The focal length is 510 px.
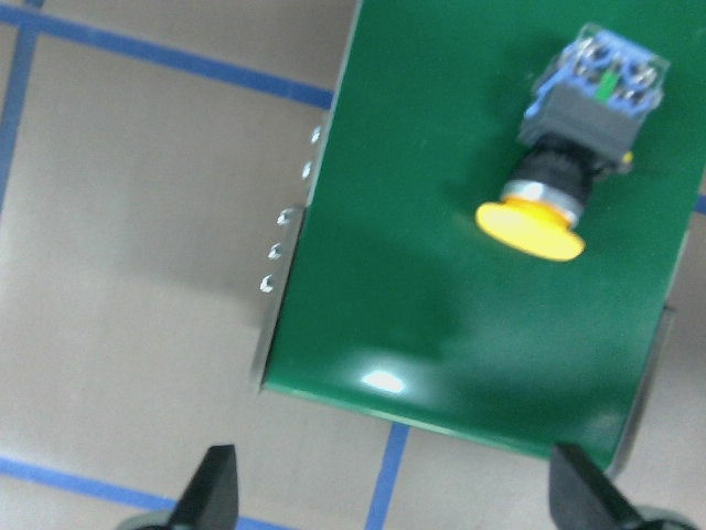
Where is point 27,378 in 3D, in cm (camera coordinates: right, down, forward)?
(-18.2, 6.3, 28.0)

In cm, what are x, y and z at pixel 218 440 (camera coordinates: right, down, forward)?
(-7.7, 9.8, 28.4)

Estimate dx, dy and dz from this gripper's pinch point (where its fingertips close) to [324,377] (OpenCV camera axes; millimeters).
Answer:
(-26, -10, 59)

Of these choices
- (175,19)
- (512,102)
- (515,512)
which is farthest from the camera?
(515,512)

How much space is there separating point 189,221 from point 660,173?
22.7 cm

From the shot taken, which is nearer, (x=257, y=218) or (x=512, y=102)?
(x=512, y=102)

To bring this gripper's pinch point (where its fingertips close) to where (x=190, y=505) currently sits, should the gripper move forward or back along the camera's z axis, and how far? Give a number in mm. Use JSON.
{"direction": "back", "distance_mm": 47}

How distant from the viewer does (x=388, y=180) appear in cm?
21.3

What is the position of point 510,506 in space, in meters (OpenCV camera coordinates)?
(0.087, 0.137, 0.289)

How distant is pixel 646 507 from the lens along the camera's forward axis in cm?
29.1

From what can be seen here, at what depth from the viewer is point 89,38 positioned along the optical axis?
10.51 inches

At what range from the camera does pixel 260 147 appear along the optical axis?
27.2cm

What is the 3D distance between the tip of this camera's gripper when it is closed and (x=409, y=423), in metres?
0.064

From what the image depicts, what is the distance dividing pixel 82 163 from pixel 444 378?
21.7 centimetres

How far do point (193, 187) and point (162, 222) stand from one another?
0.025 meters

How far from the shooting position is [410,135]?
0.695 feet

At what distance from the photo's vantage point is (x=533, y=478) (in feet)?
0.946

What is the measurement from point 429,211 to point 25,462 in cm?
26.2

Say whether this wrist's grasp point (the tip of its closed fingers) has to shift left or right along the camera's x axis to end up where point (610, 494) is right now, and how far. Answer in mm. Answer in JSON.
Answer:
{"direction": "right", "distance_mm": 46}

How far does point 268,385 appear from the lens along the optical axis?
21.9 centimetres

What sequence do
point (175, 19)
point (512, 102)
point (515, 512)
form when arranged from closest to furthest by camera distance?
point (512, 102) < point (175, 19) < point (515, 512)

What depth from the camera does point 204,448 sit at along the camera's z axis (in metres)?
0.285

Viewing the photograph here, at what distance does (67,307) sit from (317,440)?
15.4 cm

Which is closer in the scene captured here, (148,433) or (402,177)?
(402,177)

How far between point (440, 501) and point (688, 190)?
0.204m

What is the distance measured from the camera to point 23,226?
0.898ft
